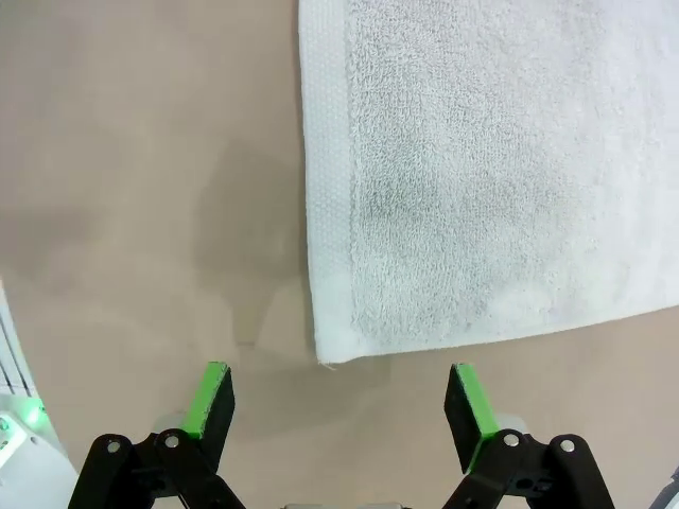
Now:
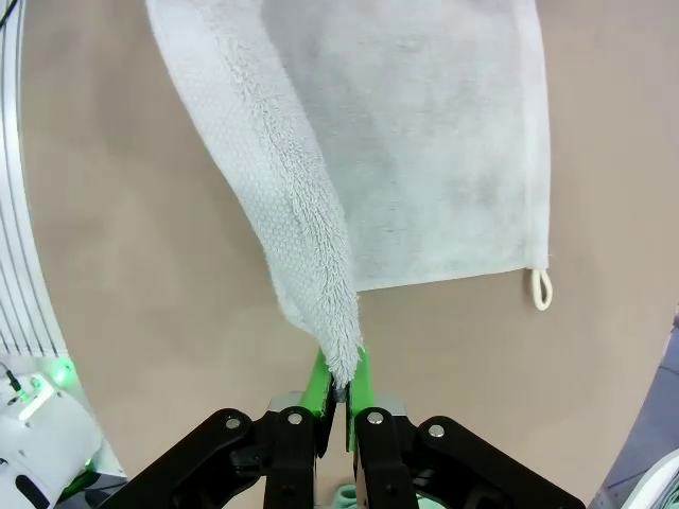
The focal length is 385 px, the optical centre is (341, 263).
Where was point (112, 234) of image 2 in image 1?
[123, 248]
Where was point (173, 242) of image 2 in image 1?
[235, 265]
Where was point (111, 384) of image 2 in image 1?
hidden
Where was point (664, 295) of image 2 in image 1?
out of view
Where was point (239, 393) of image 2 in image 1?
[314, 479]
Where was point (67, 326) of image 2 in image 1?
[44, 384]
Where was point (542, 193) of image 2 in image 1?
out of view
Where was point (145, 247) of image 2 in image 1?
[183, 272]
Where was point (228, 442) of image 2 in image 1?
on the gripper
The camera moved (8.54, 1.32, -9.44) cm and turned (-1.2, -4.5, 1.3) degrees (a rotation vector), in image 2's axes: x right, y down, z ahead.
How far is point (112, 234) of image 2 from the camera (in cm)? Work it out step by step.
Same point in image 1: (123, 248)
Lens distortion: too large to triangulate
Depth by eye ≈ 24.3 cm
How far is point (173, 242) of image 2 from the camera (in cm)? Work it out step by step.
Same point in image 1: (235, 265)
Lens distortion: too large to triangulate
Depth by eye ≈ 24.8 cm
